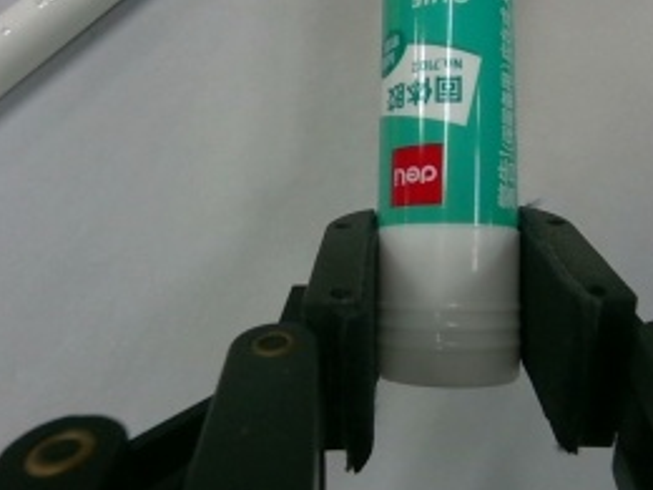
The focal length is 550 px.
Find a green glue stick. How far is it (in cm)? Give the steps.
Position in the image: (448, 141)
Edge pixels: (380, 150), (516, 150)
Apparent size = 516 − 380 = 136 px
Actual size ≈ 2.1 cm
Distance = focal length × actual size ÷ apparent size = 550 × 2.1 ÷ 136 = 8.5 cm
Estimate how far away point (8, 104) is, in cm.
13.6
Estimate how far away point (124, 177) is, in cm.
13.6
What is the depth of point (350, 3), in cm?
14.6
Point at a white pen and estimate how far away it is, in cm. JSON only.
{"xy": [1, 54], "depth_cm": 12.7}
